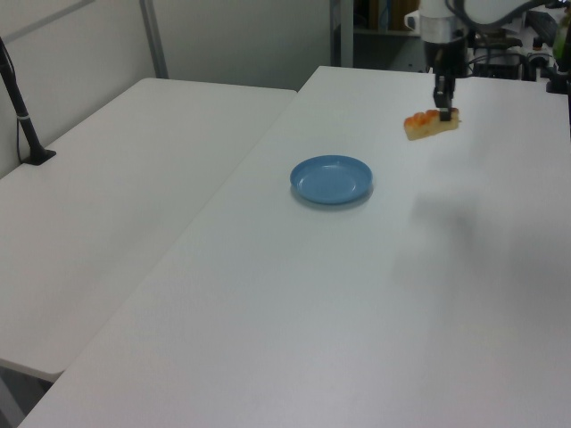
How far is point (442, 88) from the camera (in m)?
1.04
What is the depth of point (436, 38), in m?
0.99
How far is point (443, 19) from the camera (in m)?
0.96
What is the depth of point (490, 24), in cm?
85.7
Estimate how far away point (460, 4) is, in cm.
85.9
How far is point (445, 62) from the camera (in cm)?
101.8
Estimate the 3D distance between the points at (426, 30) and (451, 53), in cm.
6.3
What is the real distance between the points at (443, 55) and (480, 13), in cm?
16.7
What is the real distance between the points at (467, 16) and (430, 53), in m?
0.16
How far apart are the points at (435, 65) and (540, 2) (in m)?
0.23
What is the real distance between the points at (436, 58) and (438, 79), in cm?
4.2
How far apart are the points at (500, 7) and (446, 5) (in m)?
0.13
